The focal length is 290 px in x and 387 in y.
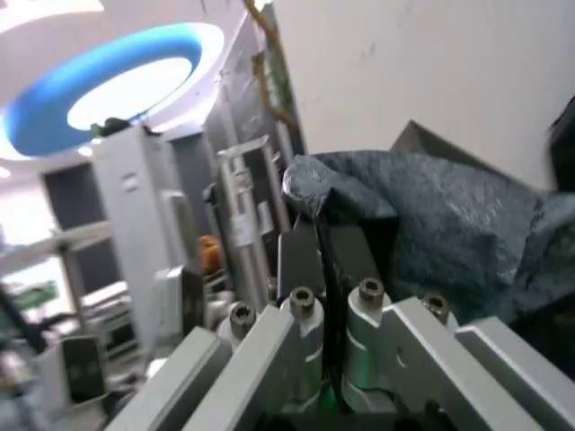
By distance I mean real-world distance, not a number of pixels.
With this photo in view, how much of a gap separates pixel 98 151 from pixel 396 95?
4.808 feet

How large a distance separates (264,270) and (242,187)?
29.9cm

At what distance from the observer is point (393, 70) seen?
635mm

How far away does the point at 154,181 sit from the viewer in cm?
154.4

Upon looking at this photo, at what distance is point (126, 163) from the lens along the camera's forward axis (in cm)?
148.4

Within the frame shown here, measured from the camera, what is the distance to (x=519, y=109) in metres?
0.444

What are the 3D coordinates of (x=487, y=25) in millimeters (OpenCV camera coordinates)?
(325, -232, 458)

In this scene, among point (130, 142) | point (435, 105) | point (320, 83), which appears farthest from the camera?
point (130, 142)

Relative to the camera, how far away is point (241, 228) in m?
1.277

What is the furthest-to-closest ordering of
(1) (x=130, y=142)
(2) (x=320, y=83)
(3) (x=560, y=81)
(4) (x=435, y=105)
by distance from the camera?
(1) (x=130, y=142) > (2) (x=320, y=83) > (4) (x=435, y=105) > (3) (x=560, y=81)

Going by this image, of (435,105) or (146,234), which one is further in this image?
(146,234)

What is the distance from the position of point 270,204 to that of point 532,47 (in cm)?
100.9

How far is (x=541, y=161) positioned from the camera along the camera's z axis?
434 mm

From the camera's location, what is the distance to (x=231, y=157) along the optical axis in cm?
127.7

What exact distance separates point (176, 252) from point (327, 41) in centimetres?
121.7

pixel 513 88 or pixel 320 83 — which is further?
pixel 320 83

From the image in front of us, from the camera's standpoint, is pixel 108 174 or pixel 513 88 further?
pixel 108 174

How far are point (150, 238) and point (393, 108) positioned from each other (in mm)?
1328

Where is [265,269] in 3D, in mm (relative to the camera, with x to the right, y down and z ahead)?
(-88, 176, 1317)

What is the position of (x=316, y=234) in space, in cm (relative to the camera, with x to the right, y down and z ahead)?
(1.3, 0.5, 12.3)

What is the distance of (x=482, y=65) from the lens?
477mm

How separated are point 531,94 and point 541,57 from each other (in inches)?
1.54

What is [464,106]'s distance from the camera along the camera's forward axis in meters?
0.517
